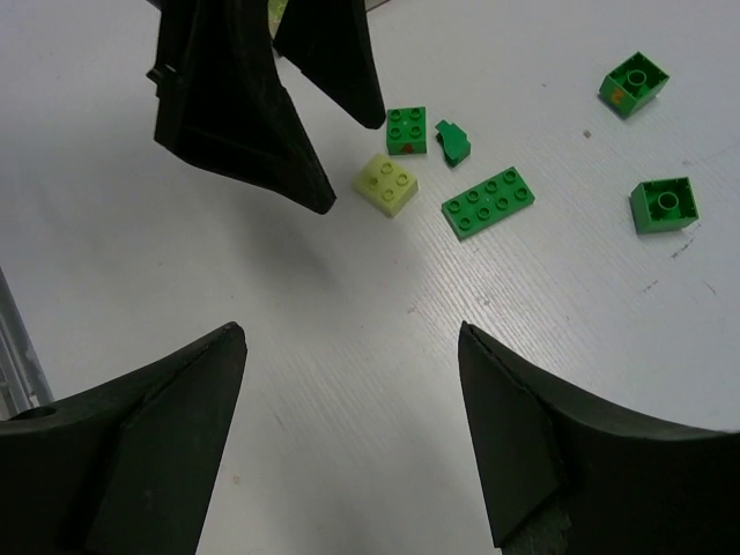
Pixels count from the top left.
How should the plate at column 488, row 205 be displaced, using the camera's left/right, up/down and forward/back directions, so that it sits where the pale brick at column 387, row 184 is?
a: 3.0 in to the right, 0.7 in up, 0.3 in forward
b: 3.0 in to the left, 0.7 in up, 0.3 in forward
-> b
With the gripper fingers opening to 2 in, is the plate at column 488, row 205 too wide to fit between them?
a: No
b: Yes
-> a
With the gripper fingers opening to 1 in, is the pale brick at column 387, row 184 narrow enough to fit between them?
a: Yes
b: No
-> b
